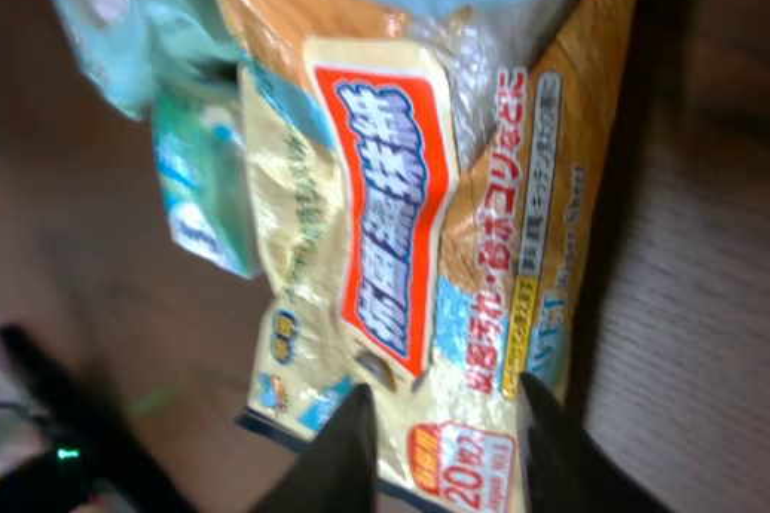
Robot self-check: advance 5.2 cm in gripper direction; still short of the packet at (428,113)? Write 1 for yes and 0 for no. 0
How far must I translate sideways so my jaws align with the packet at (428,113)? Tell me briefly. Roughly 0.1 cm to the left.
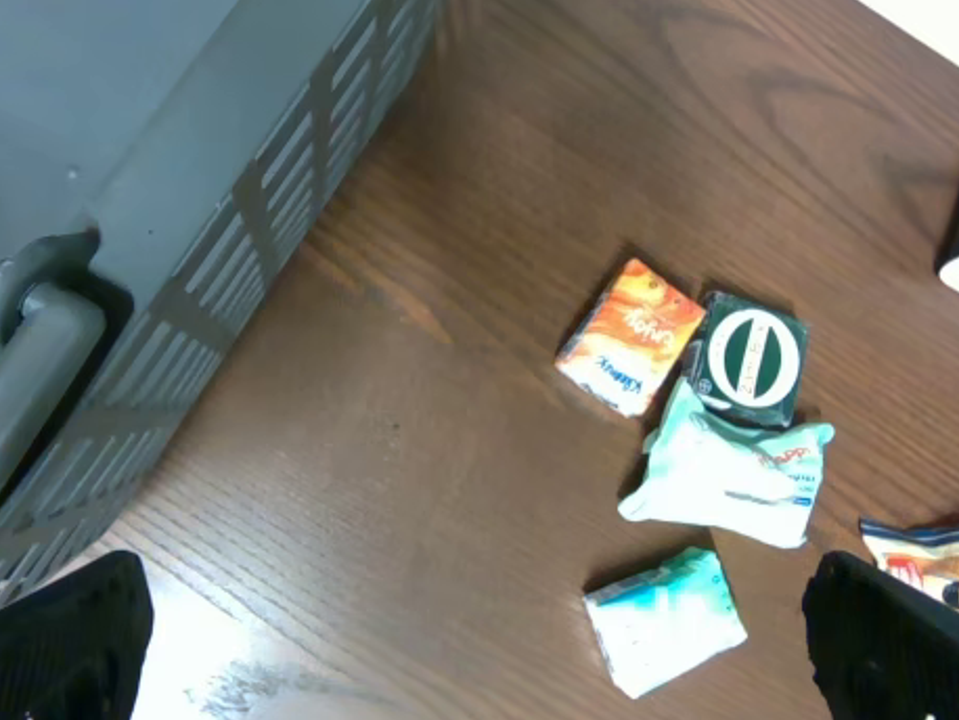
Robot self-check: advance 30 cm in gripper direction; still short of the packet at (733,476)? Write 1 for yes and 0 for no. 0
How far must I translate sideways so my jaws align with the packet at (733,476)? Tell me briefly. Roughly 14.1 cm to the right.
